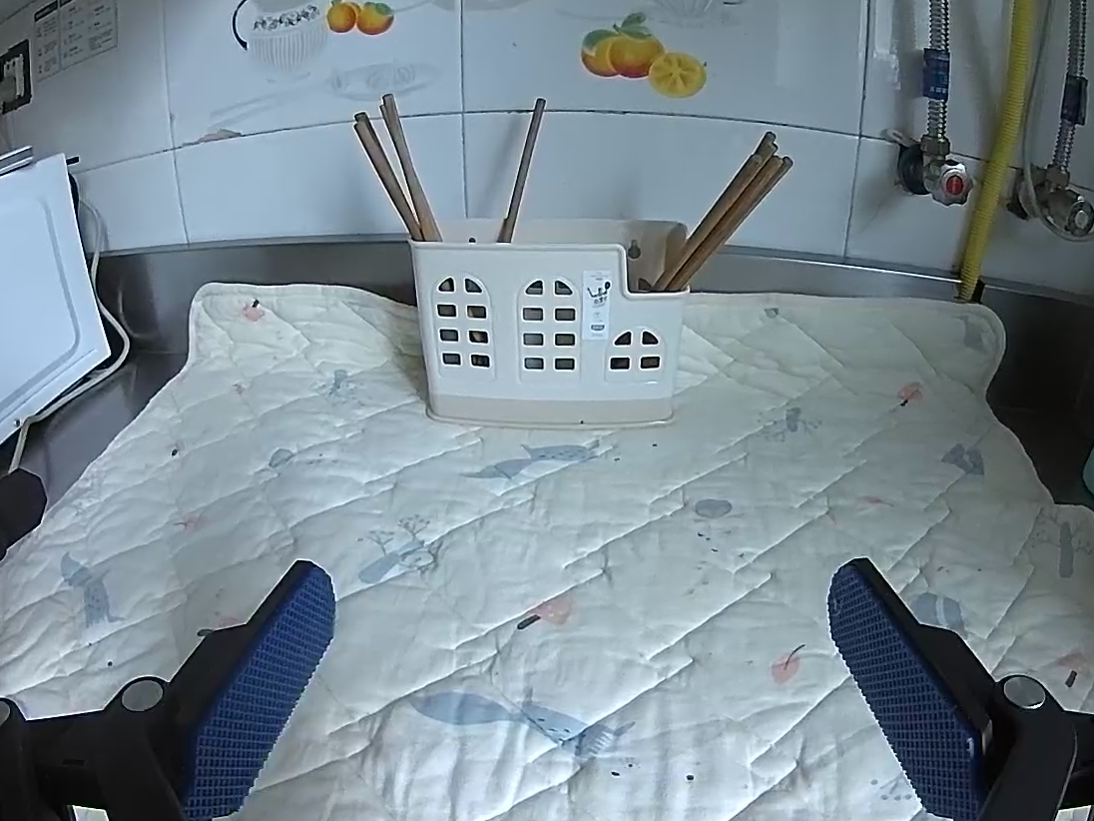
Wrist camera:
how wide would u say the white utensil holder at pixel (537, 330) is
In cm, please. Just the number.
19
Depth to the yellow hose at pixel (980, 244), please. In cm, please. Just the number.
45
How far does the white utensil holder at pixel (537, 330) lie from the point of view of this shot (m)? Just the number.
0.43
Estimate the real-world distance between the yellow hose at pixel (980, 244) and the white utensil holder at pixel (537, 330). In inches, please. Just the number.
15
